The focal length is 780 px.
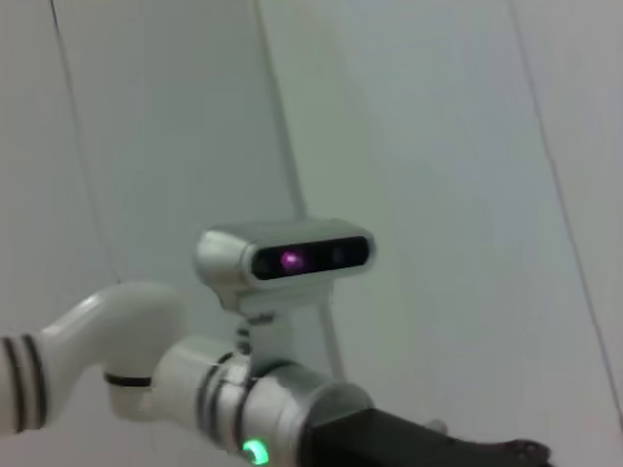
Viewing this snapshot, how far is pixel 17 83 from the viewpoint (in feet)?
4.044

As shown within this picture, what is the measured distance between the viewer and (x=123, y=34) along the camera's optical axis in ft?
4.173

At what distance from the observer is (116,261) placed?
122.3 centimetres

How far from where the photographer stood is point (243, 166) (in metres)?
1.276

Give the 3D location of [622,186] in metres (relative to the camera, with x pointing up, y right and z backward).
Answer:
(0.035, 0.227, -0.583)

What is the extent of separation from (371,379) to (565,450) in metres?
0.424

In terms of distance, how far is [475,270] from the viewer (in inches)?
31.58

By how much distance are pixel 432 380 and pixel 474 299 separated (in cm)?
16.9

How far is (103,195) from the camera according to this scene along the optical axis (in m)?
1.233

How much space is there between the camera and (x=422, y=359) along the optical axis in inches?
37.81

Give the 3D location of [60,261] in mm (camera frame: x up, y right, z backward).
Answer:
(-43, -387, -1208)

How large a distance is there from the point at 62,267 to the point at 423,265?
1.946ft

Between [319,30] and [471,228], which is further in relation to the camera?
[319,30]

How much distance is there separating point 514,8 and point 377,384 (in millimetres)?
611

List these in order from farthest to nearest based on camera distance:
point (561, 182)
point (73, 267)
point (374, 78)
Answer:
1. point (73, 267)
2. point (374, 78)
3. point (561, 182)

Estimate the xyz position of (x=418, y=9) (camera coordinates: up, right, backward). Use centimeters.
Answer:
(22.7, 10.8, -79.9)

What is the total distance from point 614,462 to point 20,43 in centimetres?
104.0

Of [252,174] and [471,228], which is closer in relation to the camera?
[471,228]

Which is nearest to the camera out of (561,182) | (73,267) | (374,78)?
(561,182)

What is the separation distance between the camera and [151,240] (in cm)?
123.6

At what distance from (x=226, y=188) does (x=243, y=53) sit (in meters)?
0.229

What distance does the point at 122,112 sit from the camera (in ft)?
4.120
